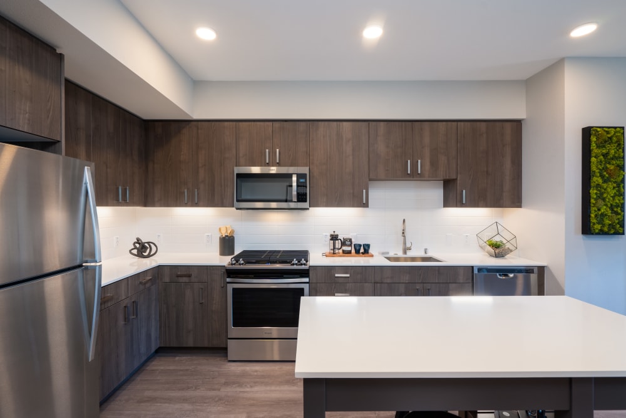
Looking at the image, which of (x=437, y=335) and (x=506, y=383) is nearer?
(x=506, y=383)

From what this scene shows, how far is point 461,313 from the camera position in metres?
1.50

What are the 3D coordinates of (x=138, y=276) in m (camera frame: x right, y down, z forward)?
(-1.46, 0.56, 2.62)

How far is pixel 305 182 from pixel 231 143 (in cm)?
87

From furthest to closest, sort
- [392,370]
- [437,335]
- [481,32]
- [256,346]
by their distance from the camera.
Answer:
1. [256,346]
2. [481,32]
3. [437,335]
4. [392,370]

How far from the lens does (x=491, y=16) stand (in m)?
2.10

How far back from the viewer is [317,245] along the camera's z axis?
3.53m

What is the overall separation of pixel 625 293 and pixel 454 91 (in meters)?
2.30

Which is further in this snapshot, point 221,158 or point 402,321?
point 221,158

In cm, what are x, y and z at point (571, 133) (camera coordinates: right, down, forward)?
(217, -63, 264)

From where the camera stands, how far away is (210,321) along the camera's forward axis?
117 inches

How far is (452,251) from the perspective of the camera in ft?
11.6

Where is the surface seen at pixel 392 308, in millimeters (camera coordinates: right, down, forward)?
(408, 512, 1611)

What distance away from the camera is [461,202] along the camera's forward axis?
3.22 metres

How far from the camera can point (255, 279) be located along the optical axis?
9.48ft

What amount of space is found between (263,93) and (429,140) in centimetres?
176

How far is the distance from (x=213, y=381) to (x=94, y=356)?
45.3 inches

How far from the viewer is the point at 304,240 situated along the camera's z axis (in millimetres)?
3527

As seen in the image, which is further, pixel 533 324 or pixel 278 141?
pixel 278 141

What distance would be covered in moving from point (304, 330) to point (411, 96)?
2.70 metres

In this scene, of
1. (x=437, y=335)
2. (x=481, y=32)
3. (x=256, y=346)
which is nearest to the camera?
(x=437, y=335)

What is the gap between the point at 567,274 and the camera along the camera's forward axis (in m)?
2.63

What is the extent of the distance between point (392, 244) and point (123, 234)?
2.88 metres
